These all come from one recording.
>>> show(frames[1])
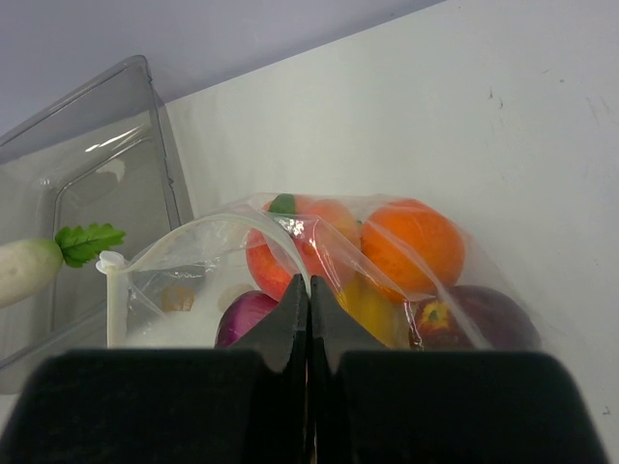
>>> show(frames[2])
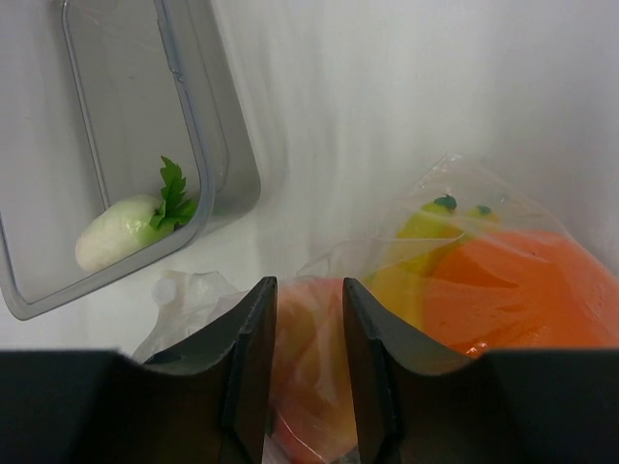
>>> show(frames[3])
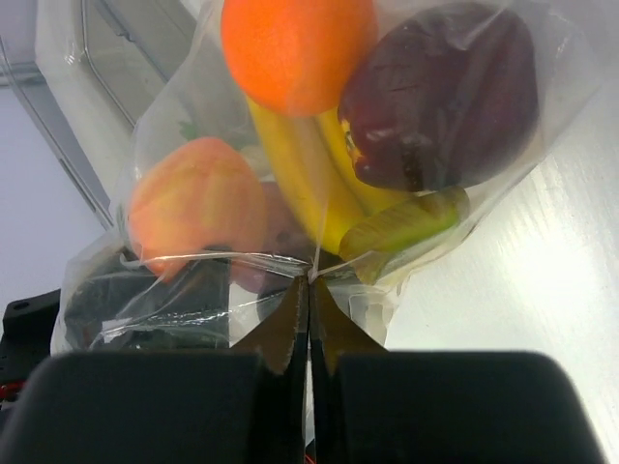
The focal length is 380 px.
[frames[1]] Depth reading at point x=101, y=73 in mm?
595 millimetres

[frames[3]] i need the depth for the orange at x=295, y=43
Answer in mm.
153 millimetres

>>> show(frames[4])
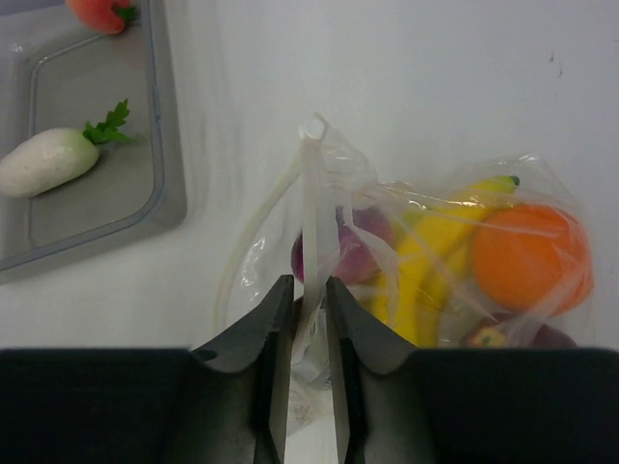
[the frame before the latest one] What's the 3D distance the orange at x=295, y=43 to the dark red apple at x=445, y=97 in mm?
66 millimetres

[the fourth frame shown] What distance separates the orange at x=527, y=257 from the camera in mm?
245 millimetres

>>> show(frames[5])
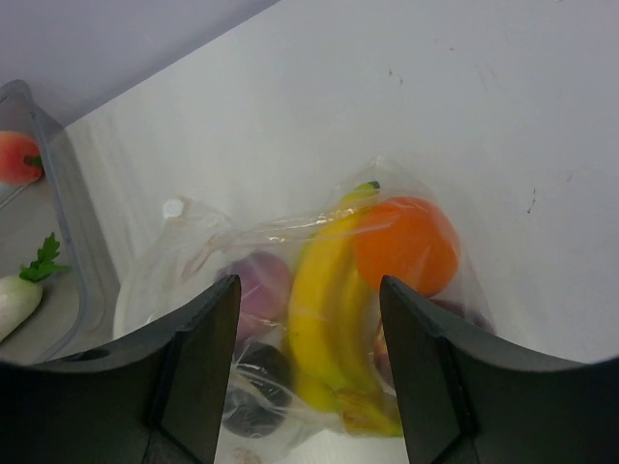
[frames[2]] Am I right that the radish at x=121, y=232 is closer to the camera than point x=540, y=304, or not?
No

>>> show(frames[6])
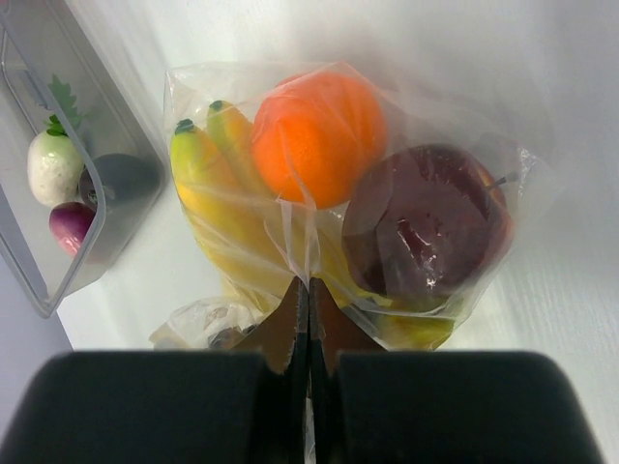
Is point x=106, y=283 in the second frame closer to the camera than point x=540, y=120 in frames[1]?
Yes

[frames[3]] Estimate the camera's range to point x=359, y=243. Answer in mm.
160 millimetres

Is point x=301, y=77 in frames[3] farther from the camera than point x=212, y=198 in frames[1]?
No

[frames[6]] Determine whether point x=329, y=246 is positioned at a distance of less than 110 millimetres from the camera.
No

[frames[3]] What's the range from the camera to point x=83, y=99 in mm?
550 millimetres

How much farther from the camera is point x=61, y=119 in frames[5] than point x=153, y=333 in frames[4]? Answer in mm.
213 millimetres

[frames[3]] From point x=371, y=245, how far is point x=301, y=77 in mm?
76 millimetres

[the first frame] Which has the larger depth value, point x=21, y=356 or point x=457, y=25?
Point x=457, y=25

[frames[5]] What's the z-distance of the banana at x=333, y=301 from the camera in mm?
292 millimetres

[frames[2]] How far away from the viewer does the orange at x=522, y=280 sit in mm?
169 millimetres

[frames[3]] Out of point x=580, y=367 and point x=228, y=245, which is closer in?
Point x=228, y=245

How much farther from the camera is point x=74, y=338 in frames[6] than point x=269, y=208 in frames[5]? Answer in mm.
279 millimetres

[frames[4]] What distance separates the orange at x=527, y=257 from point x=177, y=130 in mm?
387 millimetres

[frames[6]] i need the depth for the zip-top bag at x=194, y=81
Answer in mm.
319 millimetres

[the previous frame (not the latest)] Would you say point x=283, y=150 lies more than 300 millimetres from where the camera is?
Yes

